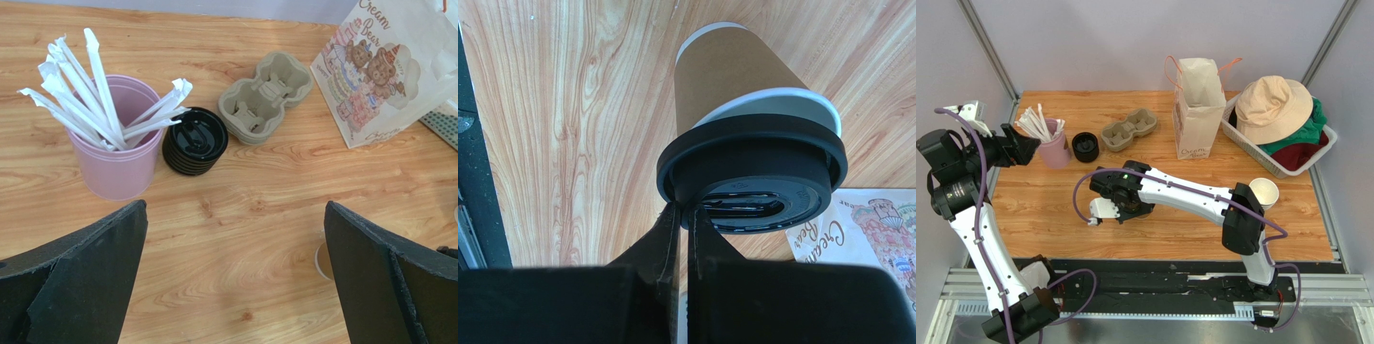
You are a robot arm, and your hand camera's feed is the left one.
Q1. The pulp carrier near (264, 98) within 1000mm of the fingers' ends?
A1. Yes.

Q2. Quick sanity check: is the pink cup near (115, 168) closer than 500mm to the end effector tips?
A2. Yes.

